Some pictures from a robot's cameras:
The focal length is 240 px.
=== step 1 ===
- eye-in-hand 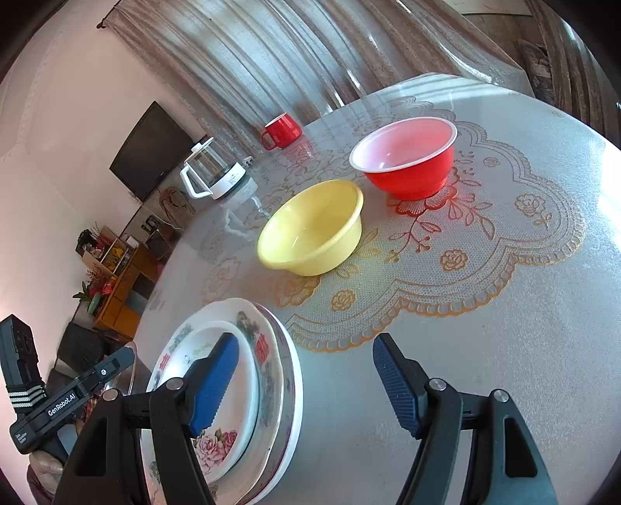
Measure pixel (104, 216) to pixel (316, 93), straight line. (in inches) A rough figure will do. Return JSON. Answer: {"value_in": 112}
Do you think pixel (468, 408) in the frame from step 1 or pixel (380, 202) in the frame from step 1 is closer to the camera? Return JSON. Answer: {"value": "pixel (468, 408) in the frame from step 1"}
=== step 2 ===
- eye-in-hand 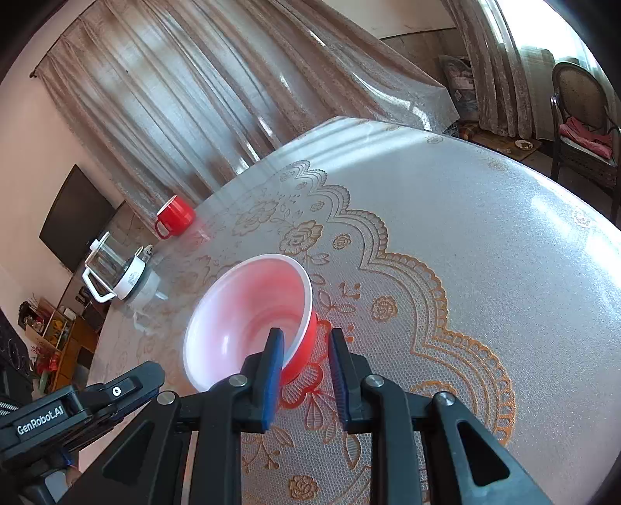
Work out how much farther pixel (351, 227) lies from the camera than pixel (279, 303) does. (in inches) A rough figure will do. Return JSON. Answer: {"value_in": 2}
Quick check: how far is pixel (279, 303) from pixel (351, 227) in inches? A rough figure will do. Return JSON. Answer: {"value_in": 4}
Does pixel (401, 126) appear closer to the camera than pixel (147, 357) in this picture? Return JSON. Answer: {"value": false}
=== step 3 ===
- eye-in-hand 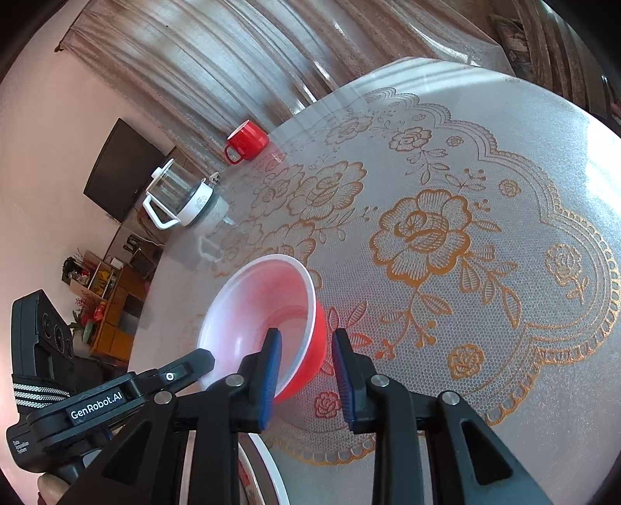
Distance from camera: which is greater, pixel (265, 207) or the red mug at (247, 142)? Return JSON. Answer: {"value": "red mug at (247, 142)"}
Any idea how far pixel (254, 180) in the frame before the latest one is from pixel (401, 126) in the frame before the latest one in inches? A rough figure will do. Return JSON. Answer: {"value_in": 14}
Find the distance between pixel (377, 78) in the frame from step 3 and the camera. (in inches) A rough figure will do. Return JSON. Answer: {"value_in": 17}
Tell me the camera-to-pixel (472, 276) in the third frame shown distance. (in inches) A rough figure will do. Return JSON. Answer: {"value_in": 5}
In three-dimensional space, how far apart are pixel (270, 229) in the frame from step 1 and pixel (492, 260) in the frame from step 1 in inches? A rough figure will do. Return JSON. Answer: {"value_in": 8}
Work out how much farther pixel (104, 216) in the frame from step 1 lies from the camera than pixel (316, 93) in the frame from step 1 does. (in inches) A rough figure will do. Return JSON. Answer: {"value_in": 33}
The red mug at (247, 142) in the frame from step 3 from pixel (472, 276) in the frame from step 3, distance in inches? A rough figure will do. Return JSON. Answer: {"value_in": 23}
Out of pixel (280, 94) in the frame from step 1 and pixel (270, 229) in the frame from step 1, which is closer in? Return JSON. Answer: {"value": "pixel (270, 229) in the frame from step 1"}
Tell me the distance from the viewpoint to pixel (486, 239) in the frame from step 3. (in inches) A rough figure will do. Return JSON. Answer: {"value_in": 5}
